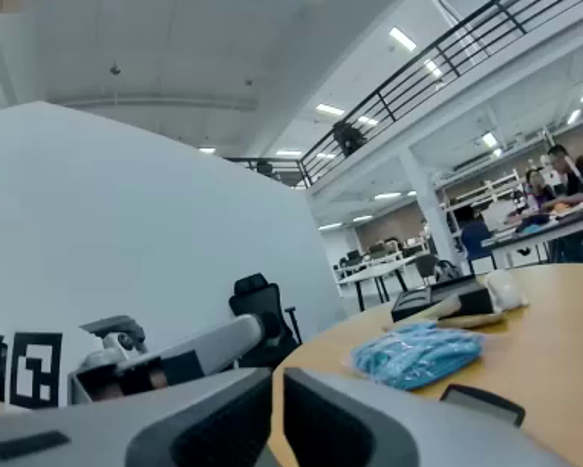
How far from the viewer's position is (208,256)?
6.699 ft

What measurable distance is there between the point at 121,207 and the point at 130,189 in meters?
0.196

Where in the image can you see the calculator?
(481, 404)

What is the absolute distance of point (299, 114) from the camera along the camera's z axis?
5.245 m

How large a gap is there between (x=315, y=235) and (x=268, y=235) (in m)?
0.841

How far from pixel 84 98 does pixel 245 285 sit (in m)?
4.992

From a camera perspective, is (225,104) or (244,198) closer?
(244,198)

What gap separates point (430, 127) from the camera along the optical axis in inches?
123.57

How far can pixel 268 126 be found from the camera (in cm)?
546.2

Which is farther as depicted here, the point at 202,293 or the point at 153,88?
the point at 153,88

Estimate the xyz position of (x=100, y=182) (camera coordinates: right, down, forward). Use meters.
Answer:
(-1.549, -0.451, 1.530)

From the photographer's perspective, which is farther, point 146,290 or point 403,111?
point 403,111

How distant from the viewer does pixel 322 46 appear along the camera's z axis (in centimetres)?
379.4

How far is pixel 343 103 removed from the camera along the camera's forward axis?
5.103 metres

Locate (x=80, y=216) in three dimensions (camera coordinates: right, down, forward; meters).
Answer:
(-1.580, -0.164, 1.348)

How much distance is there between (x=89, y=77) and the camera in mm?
2965

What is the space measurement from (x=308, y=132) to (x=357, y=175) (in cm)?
232.4

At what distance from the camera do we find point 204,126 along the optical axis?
4.956 metres
